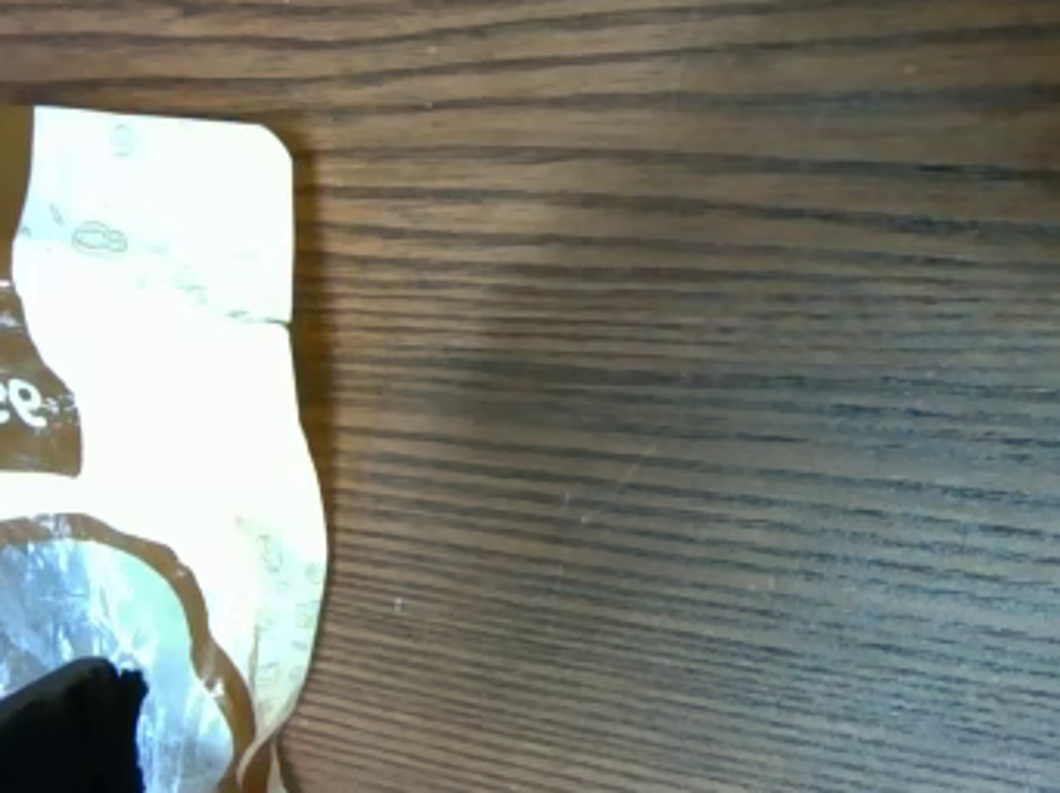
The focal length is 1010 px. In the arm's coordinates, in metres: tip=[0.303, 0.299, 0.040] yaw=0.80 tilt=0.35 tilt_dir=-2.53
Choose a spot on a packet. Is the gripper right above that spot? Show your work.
Packet: pixel (7, 492)
Spot straight below the gripper: (788, 489)
Gap right in the picture ≈ -0.137 m
Gap up in the picture ≈ -0.021 m
Picture right, in the arm's axes = (cos(yaw), sin(yaw)) = (cos(0.80), sin(0.80)) = (0.697, 0.717)
Picture up, in the arm's axes = (-sin(yaw), cos(yaw)) = (-0.717, 0.697)
Move = gap right * picture right + gap up * picture up = -0.137 * (0.697, 0.717) + (-0.021) * (-0.717, 0.697) = (-0.080, -0.113) m
New position = tip + move = (0.303, 0.299) + (-0.080, -0.113) = (0.223, 0.186) m
Length of the move = sqrt((-0.080)^2 + (-0.113)^2) = 0.138 m
Lined up (within 0.02 m)? 0.138 >= 0.02, so no
